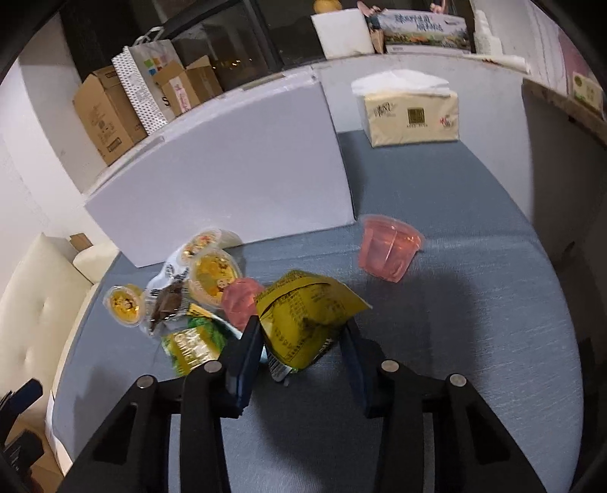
Question: distance from camera to pixel (449, 226) (cm)?
Answer: 15.9

Question: What's the camera depth reading for pixel (189, 251) (cm)?
Answer: 18.9

Question: what depth is pixel (198, 175) at
Report lengths in cm.
Answer: 15.8

Question: For this image, determine the depth of pixel (485, 285). Report lengths in cm.
Answer: 11.9

Question: What's the distance to pixel (449, 363) from the camera position (cm)?
Answer: 10.0

